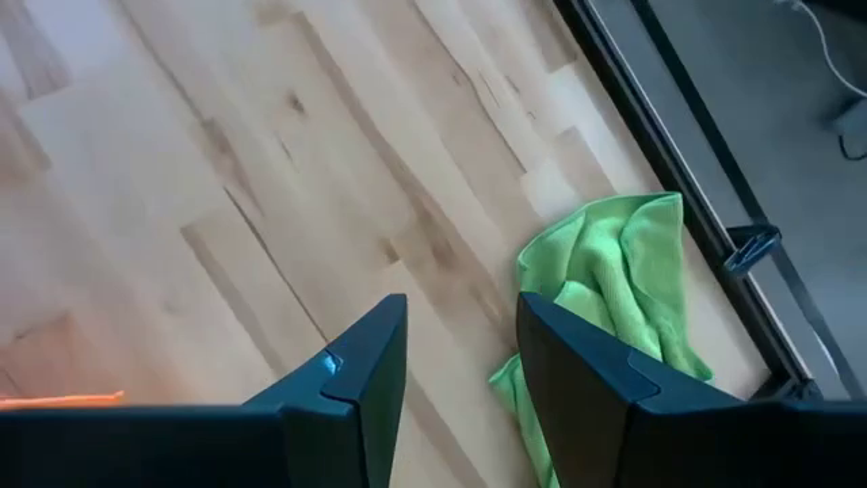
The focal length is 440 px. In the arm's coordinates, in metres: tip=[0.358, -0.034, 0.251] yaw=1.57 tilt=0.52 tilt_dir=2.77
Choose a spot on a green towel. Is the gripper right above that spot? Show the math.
Green towel: pixel (600, 263)
Going straight down, the gripper lands at: (379, 301)
Error right in the picture ≈ 0.199 m
Error up in the picture ≈ 0.034 m
Picture right, in the arm's axes = (cos(yaw), sin(yaw)) = (cos(1.57), sin(1.57)) = (0.001, 1.000)
Picture up, in the arm's axes = (-sin(yaw), cos(yaw)) = (-1.000, 0.001)
Move = error right * picture right + error up * picture up = 0.199 * (0.001, 1.000) + 0.034 * (-1.000, 0.001) = (-0.034, 0.199) m
Target = tip + move = (0.358, -0.034) + (-0.034, 0.199) = (0.324, 0.165) m
Distance to move = sqrt((-0.034)^2 + 0.199^2) = 0.202 m
Lined up (within 0.02 m)? 0.202 >= 0.02, so no
